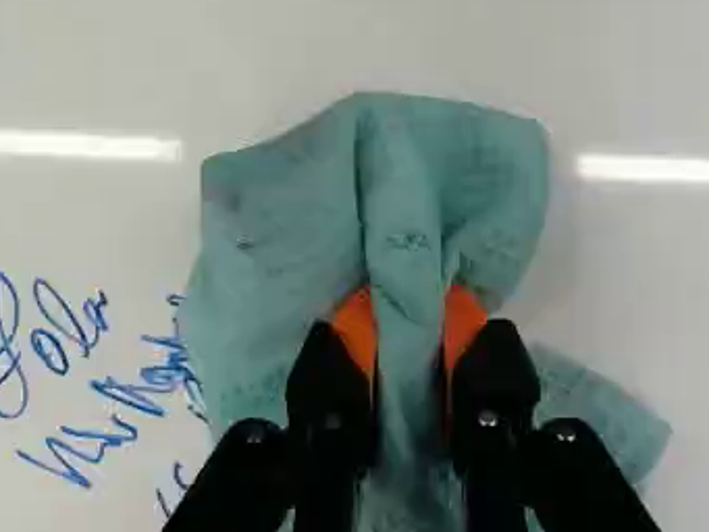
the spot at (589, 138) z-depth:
21.5 cm
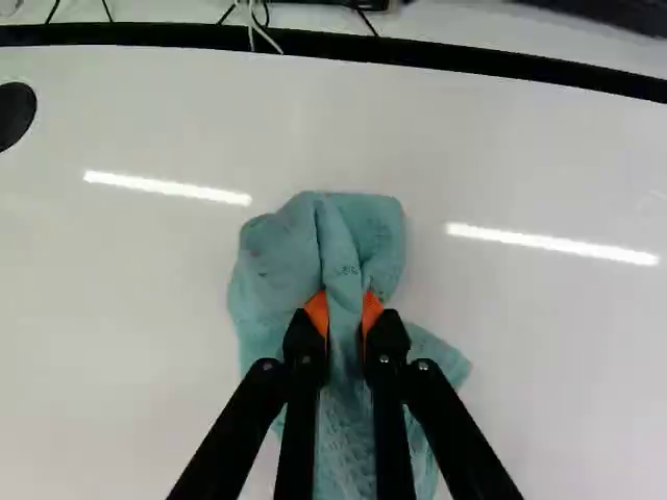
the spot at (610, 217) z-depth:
22.3 cm
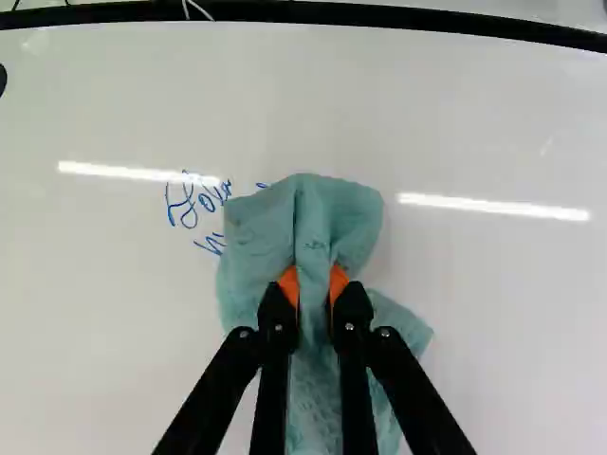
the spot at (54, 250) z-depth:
22.1 cm
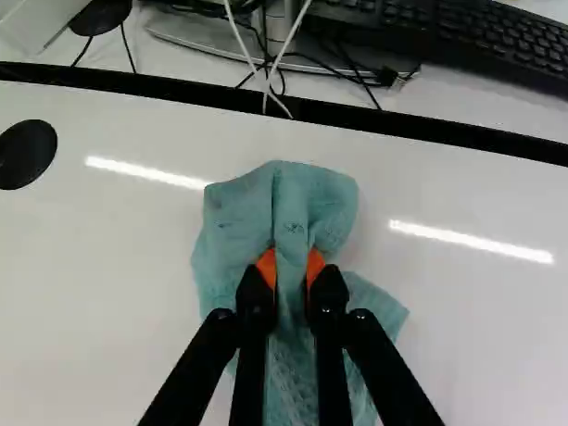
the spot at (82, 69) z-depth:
27.7 cm
